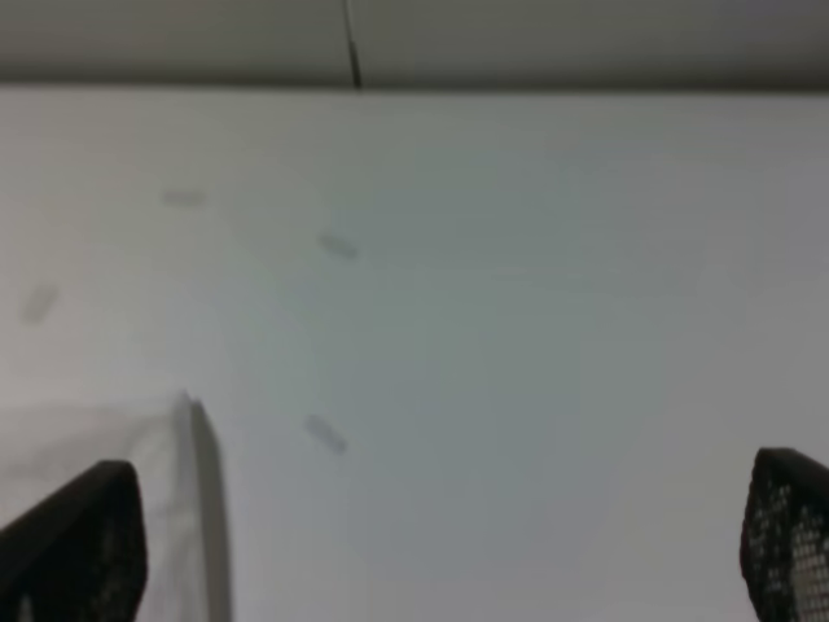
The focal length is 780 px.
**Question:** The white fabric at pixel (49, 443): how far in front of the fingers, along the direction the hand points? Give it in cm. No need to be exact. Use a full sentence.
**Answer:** The forward offset of the white fabric at pixel (49, 443) from the gripper's fingertips along the gripper's pointing direction is 26 cm.

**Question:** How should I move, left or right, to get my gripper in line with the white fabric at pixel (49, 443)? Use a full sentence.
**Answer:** The white fabric at pixel (49, 443) lies to the gripper's left.

